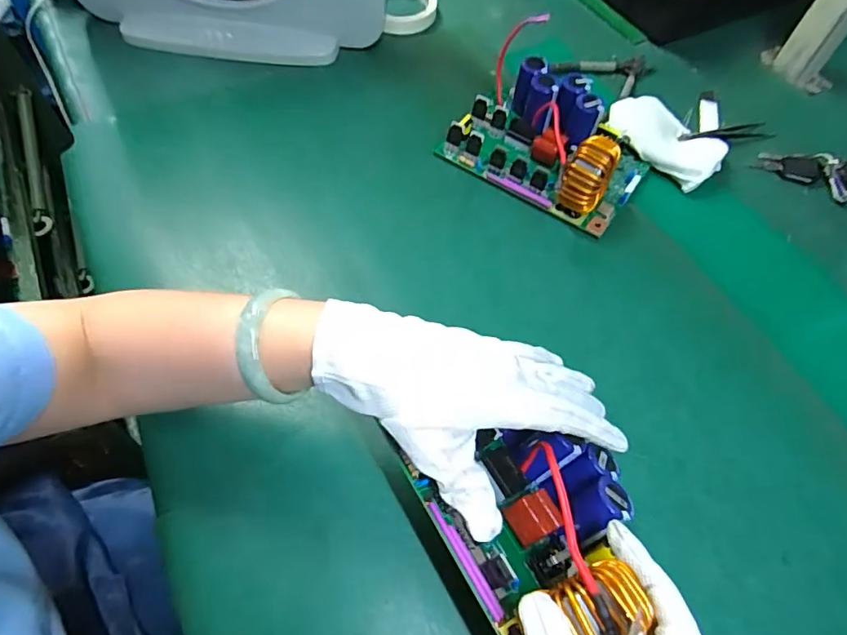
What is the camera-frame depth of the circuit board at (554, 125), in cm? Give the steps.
Edge pixels: (494, 72), (647, 172)
Actual span parallel to the image plane ≈ 18.7 cm
Span in pixels = √((647 − 494)² + (172 − 72)²) = 183 px
Focal length ≈ 510 px
Depth = focal length × actual span ÷ span in pixels = 510 × 18.7 ÷ 183 = 52.1 cm
